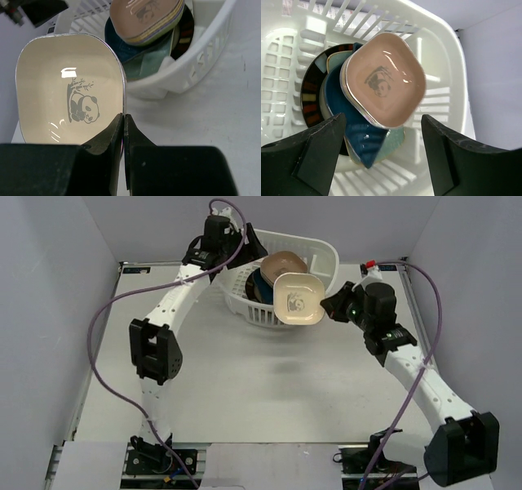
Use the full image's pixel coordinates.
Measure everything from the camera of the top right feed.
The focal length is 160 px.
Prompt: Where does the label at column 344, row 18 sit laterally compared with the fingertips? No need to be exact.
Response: left 3 inches

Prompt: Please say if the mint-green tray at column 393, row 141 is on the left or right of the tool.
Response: right

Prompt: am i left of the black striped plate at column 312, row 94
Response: no

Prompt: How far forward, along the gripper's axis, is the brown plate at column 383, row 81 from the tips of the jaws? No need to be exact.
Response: 5 inches

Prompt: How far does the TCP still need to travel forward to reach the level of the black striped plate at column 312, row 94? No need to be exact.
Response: 4 inches

